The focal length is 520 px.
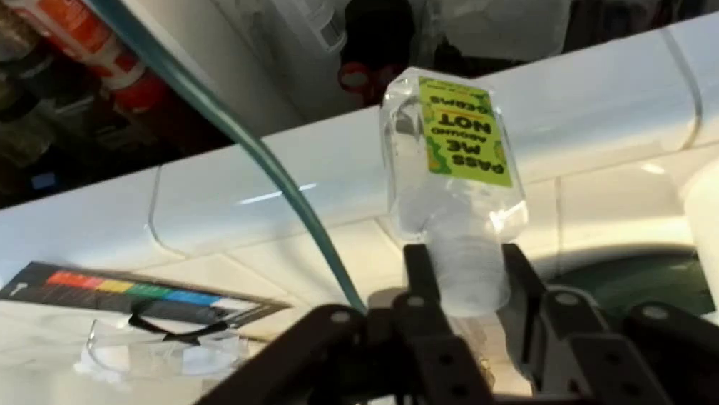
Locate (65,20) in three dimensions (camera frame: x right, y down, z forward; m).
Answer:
(-0.190, -0.118, 0.347)

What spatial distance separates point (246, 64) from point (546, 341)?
361 millimetres

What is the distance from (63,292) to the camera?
0.39m

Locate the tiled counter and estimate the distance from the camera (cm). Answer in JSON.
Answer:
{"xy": [230, 198], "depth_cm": 32.0}

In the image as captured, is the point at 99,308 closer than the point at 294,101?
Yes

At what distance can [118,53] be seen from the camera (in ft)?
1.25

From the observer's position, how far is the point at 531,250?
15.52 inches

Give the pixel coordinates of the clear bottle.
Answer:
(457, 161)

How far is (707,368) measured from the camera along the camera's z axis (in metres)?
0.10

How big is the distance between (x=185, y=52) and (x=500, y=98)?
0.20 meters

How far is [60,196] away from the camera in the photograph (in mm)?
368

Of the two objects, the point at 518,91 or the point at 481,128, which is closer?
the point at 481,128

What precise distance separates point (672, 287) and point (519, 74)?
217 millimetres

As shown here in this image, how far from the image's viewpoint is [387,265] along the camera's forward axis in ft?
1.31

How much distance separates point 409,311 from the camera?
123mm

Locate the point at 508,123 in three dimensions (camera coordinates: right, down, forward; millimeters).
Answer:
(83, -44, 289)

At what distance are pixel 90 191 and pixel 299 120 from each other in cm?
20.1

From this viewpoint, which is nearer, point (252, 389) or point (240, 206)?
point (252, 389)

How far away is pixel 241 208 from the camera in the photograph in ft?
1.05
